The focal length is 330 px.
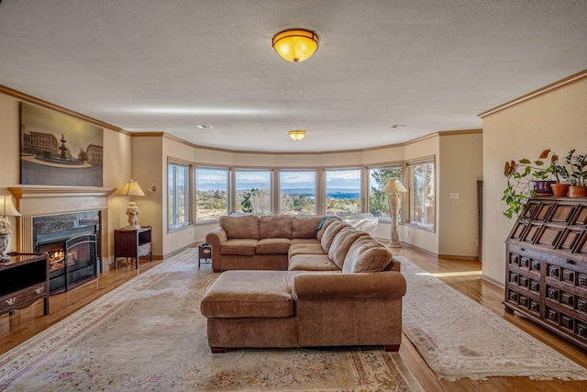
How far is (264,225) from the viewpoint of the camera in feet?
19.6

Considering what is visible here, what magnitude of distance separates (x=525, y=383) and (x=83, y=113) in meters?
5.95

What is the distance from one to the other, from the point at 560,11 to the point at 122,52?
3201 millimetres

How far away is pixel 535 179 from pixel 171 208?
251 inches

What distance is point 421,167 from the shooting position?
7.39 m

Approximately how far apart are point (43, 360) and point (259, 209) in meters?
6.79

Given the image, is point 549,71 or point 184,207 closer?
point 549,71

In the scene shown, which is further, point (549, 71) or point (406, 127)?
point (406, 127)

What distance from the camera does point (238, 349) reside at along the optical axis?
9.05 ft

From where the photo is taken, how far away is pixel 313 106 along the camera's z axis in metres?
4.50

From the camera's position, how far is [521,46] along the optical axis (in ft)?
8.61

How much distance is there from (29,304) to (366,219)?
20.0ft

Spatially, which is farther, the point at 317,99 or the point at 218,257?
the point at 218,257

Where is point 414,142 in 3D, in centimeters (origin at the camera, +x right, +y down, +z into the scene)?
(274, -121, 745)

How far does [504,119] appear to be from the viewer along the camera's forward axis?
176 inches

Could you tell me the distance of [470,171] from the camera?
6.25 metres

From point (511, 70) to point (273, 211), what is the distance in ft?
22.7

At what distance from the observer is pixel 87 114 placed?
490 cm

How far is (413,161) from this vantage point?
7.56 metres

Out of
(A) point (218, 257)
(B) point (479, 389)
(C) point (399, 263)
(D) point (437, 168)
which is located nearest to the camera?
(B) point (479, 389)

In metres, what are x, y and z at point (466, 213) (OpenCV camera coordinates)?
(3.31, 0.33, 6.27)

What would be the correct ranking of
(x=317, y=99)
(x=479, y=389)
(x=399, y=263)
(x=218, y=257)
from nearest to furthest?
(x=479, y=389) → (x=399, y=263) → (x=317, y=99) → (x=218, y=257)

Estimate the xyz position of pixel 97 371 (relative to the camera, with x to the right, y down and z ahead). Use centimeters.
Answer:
(-147, 131, 245)
